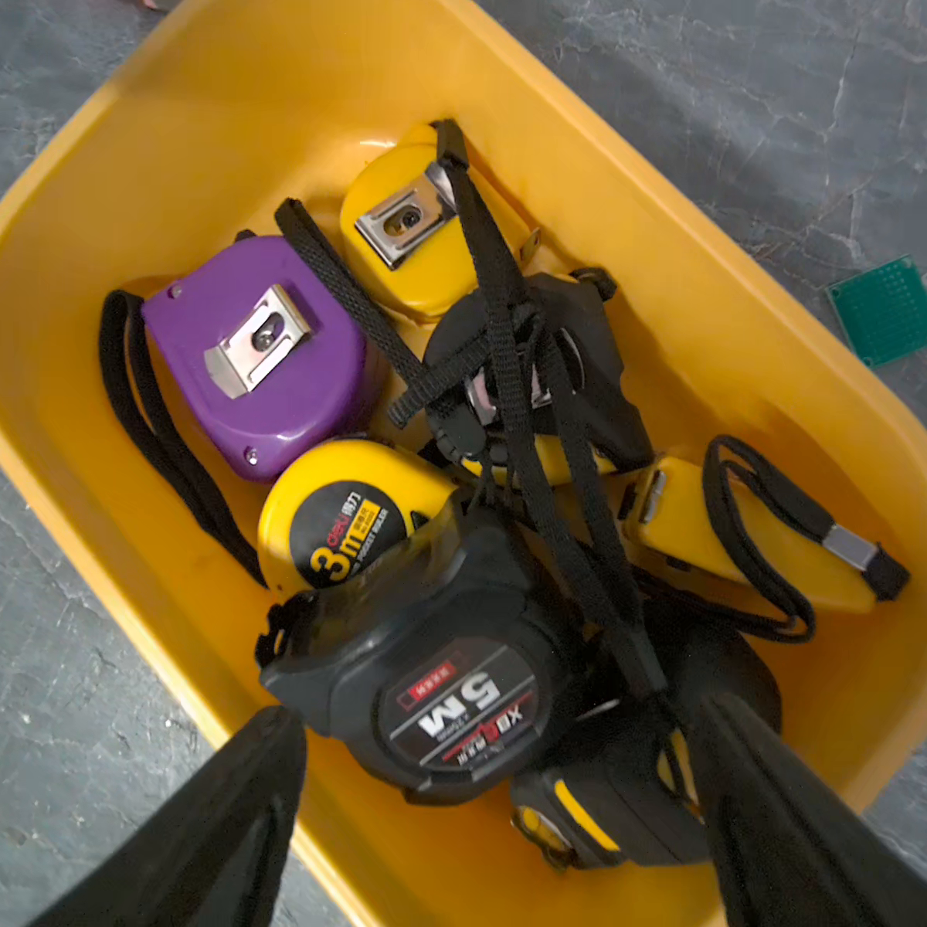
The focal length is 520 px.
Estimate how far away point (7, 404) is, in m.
0.144
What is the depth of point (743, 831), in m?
0.077
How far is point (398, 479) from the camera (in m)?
0.160
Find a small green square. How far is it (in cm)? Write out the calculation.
Pixel: (881, 300)
Endpoints: (868, 271), (904, 356)
Apparent size = √((904 − 868)² + (356 − 271)²) = 92 px
Actual size ≈ 3.0 cm
Distance from the camera = focal length × actual size ÷ apparent size = 520 × 3.0 ÷ 92 = 17.0 cm
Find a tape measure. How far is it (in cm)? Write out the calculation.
Pixel: (351, 500)
Endpoints: (261, 565), (410, 455)
Apparent size = √((410 − 261)² + (565 − 455)²) = 185 px
Actual size ≈ 5.5 cm
Distance from the camera = focal length × actual size ÷ apparent size = 520 × 5.5 ÷ 185 = 15.5 cm
